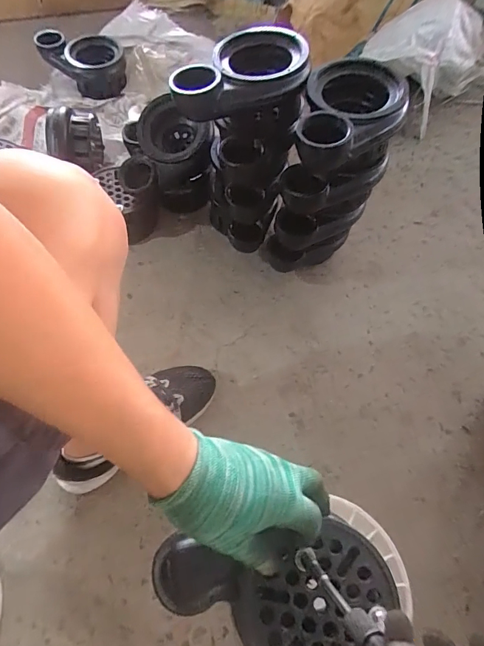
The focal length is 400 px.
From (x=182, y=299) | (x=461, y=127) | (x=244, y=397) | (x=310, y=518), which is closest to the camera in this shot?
(x=310, y=518)

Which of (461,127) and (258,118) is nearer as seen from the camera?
(258,118)

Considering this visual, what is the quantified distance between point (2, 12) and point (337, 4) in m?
0.98

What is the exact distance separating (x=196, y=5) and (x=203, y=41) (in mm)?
241

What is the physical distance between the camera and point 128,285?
2.690ft

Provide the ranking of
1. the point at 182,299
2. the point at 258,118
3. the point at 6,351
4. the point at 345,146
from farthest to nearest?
the point at 182,299
the point at 258,118
the point at 345,146
the point at 6,351

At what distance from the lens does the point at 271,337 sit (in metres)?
0.78

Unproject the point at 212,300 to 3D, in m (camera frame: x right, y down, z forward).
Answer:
(-0.060, -0.047, 0.808)

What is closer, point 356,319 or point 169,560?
point 169,560

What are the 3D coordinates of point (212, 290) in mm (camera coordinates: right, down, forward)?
(-61, -67, 815)

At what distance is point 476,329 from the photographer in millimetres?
808

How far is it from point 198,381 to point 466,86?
42.84 inches

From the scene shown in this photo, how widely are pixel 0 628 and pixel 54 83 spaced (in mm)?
1181

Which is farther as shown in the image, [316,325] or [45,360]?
[316,325]

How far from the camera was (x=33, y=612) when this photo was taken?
570 mm

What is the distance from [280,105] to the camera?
602 mm

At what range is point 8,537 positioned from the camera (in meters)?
0.61

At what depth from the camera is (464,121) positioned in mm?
1058

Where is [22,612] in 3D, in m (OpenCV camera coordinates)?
(-0.316, 0.416, 0.569)

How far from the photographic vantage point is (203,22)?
1214 millimetres

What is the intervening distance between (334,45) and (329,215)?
0.65 meters

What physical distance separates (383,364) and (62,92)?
3.414 feet

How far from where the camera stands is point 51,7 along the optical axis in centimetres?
120.7
